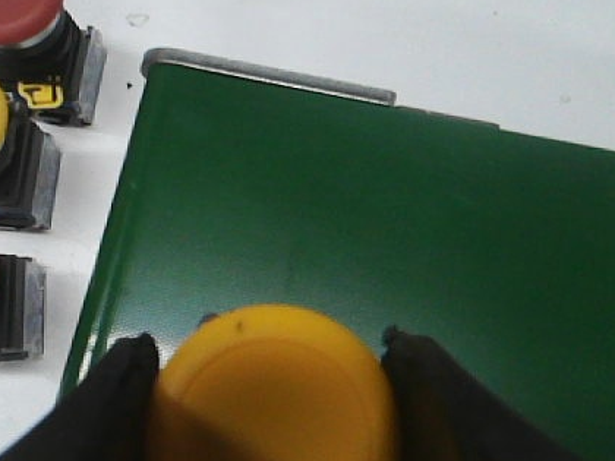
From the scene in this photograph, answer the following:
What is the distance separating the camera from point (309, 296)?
0.21m

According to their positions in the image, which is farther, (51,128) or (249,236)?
(51,128)

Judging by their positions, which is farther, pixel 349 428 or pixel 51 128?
pixel 51 128

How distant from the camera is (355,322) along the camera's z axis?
0.21 m

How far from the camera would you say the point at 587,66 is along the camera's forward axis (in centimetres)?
30.5

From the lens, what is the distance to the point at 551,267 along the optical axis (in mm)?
213

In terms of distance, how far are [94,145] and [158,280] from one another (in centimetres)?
10.2

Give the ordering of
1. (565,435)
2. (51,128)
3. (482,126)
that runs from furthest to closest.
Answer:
1. (51,128)
2. (482,126)
3. (565,435)

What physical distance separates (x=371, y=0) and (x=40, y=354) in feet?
0.64

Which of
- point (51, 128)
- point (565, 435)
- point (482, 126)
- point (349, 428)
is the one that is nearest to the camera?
point (349, 428)

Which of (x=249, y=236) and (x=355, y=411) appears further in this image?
(x=249, y=236)

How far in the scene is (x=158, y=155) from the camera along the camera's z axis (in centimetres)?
21.4

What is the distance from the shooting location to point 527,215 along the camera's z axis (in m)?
0.22

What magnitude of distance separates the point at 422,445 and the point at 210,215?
0.12m

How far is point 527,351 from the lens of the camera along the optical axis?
20.6cm

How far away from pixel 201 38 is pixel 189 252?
0.414 ft

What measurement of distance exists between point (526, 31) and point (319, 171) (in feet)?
0.47

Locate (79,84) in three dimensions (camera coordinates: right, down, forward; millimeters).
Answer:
(-85, -55, 263)

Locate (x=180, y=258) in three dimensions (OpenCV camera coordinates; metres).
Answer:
(-0.037, 0.008, 0.207)

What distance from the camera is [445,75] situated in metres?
0.30

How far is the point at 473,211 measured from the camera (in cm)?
21.5

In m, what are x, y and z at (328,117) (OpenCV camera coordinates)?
(0.006, -0.034, 0.219)
